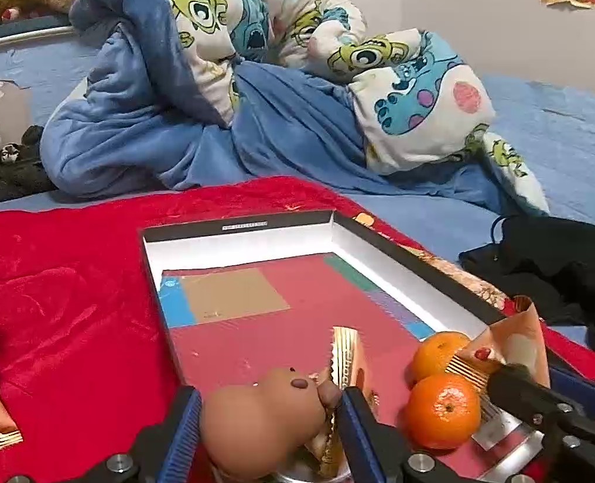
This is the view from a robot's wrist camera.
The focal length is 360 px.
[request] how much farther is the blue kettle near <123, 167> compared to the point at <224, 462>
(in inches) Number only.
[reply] not in view
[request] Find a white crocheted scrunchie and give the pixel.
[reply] not in view
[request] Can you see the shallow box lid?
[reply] yes
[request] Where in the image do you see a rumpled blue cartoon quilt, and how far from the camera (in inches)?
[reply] <267, 75>, 30.7 inches
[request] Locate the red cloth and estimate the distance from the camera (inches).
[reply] <74, 309>, 9.8 inches
